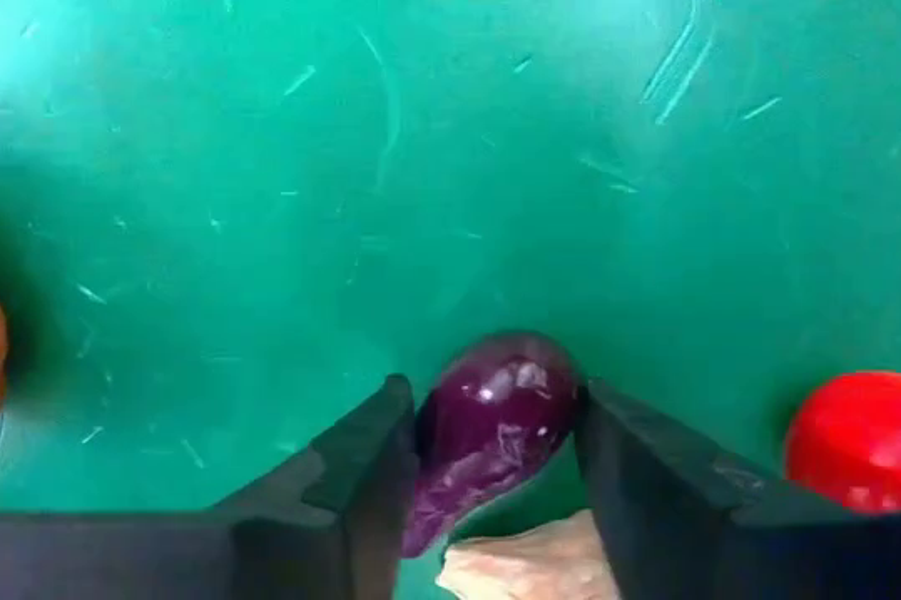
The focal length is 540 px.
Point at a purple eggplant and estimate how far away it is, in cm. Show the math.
Location: (495, 422)
Edge pixels: (435, 384), (509, 490)
Apparent size = √((509 - 435)² + (490 - 384)²) = 129 px
Real size ≈ 2.4 cm
Distance = focal length · real size / apparent size = 540 · 2.4 / 129 = 10.0 cm
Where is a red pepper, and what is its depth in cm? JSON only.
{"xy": [891, 440], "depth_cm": 8.4}
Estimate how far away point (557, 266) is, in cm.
10.7
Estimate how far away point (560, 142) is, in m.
0.101
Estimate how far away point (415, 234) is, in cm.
10.9
